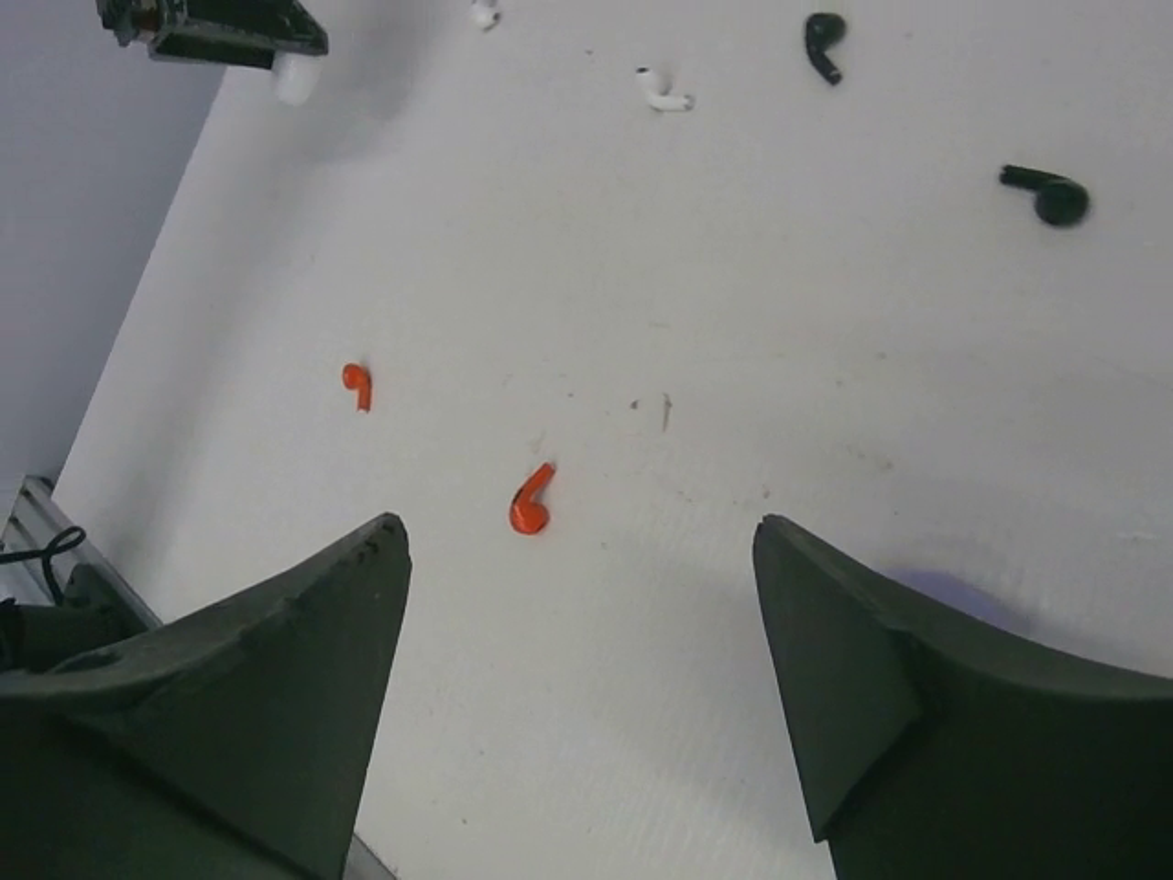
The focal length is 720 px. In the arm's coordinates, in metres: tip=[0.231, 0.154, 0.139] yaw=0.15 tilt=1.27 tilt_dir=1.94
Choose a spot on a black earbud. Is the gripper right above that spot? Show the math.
Black earbud: pixel (1060, 200)
Going straight down, the gripper lands at: (792, 590)
Gap right in the image ≈ 0.099 m
Gap up in the image ≈ 0.114 m
Image right, in the arm's axes = (cos(yaw), sin(yaw)) = (cos(0.15), sin(0.15)) = (0.989, 0.149)
Image up, in the arm's axes = (-sin(yaw), cos(yaw)) = (-0.149, 0.989)
Move = gap right · image right + gap up · image up = 0.099 · (0.989, 0.149) + 0.114 · (-0.149, 0.989) = (0.081, 0.127) m
Goal = tip + move = (0.231, 0.154) + (0.081, 0.127) = (0.312, 0.281) m
Length of the move = √(0.081² + 0.127²) = 0.151 m
Lined up (within 0.02 m)? 0.151 ≥ 0.02, so no
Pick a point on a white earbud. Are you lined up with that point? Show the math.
White earbud: pixel (653, 83)
Going straight down, the gripper lands at: (792, 590)
Gap right in the image ≈ -0.042 m
Gap up in the image ≈ 0.238 m
Image right, in the arm's axes = (cos(yaw), sin(yaw)) = (cos(0.15), sin(0.15)) = (0.989, 0.149)
Image up, in the arm's axes = (-sin(yaw), cos(yaw)) = (-0.149, 0.989)
Move = gap right · image right + gap up · image up = -0.042 · (0.989, 0.149) + 0.238 · (-0.149, 0.989) = (-0.077, 0.229) m
Goal = tip + move = (0.231, 0.154) + (-0.077, 0.229) = (0.154, 0.383) m
Length of the move = √((-0.077)² + 0.229²) = 0.242 m
Lined up (within 0.02 m)? 0.242 ≥ 0.02, so no
